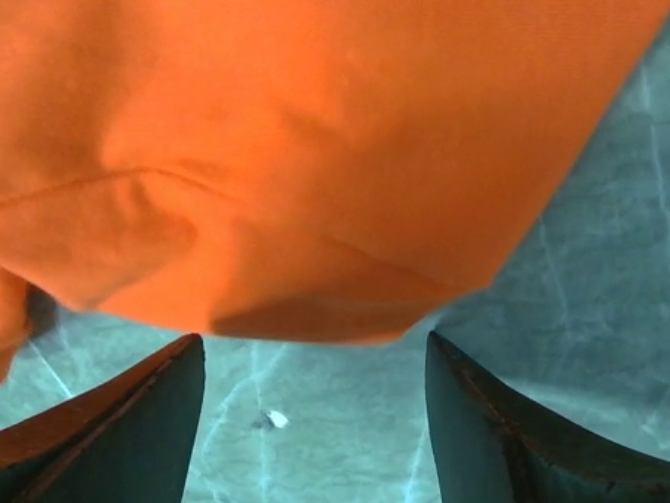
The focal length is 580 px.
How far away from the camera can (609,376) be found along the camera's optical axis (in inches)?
5.31

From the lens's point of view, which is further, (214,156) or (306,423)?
(306,423)

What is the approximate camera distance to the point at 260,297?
0.143 metres

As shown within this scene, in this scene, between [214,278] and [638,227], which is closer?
[638,227]

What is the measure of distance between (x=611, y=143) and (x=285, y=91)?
63 mm

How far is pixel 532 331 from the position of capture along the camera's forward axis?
0.447ft

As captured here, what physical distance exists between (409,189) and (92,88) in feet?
0.233

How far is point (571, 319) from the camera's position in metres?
0.131

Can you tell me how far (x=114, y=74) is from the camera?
0.410 feet

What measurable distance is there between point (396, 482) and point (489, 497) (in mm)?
104

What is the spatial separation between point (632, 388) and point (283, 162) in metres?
0.096

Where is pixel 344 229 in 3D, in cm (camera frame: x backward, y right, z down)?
(-12.8, 0.2, -0.5)

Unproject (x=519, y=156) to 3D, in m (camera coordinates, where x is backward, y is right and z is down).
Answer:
(-0.113, 0.035, -0.018)

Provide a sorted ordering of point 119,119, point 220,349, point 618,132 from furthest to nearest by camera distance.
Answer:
point 220,349 → point 119,119 → point 618,132

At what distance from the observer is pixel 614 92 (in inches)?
4.10

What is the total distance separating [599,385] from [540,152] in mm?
61

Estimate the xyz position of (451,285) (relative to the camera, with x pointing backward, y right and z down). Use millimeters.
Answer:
(-132, 26, 8)

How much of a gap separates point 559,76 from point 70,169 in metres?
0.106

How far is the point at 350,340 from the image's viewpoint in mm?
151

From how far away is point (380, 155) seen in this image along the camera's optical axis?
11.8 cm

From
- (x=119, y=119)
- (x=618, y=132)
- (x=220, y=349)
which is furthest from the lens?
(x=220, y=349)

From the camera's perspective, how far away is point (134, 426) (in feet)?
0.318

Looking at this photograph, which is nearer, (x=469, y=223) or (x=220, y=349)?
(x=469, y=223)
